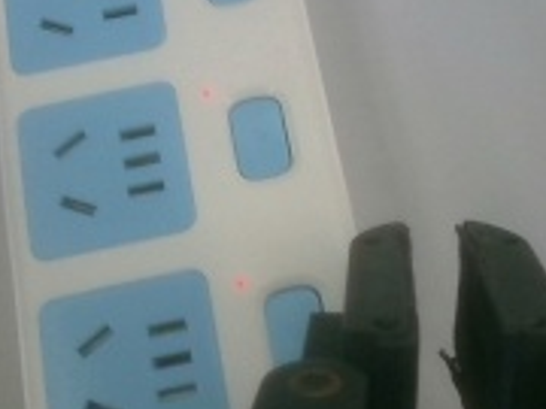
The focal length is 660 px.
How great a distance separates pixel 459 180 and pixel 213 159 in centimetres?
6.3

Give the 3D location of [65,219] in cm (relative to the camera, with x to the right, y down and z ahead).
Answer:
(-4.2, 0.3, 14.3)

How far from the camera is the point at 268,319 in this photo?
13.2 cm

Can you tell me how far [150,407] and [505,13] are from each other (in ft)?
0.437

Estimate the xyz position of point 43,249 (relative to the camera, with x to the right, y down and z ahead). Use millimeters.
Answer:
(-46, 9, 142)

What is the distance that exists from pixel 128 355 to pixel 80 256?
0.91 inches

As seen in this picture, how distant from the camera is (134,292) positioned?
13.7cm

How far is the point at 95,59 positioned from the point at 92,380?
6.9 cm

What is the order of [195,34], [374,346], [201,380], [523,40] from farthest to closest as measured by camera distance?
1. [523,40]
2. [195,34]
3. [201,380]
4. [374,346]

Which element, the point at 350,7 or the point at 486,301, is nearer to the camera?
the point at 486,301

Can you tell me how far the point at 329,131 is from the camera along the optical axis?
0.142 meters

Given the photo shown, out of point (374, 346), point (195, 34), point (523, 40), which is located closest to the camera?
point (374, 346)

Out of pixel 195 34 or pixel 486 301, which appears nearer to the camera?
pixel 486 301

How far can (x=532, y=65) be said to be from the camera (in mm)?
169

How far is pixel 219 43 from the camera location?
15.0 cm

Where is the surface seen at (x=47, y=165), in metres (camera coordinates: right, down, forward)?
(-0.046, -0.008, 0.147)

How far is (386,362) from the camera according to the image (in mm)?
74

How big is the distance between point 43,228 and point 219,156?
3.9 centimetres

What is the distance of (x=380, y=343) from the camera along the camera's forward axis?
7.4 cm

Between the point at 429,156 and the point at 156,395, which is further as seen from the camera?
the point at 429,156

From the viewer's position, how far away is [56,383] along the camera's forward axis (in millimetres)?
135

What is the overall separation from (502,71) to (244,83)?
2.80 inches

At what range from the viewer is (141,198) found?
143 mm
